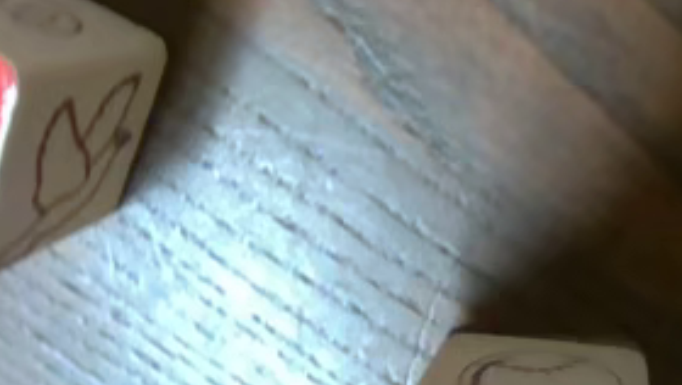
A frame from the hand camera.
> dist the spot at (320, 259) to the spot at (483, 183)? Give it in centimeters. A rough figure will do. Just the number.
3
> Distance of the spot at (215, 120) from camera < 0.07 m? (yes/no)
No
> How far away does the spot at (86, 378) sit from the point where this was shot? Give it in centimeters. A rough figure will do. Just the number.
14
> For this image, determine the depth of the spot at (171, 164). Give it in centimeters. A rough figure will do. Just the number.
12
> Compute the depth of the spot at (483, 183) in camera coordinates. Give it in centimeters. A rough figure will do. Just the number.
11
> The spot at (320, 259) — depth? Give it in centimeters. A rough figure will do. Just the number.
12
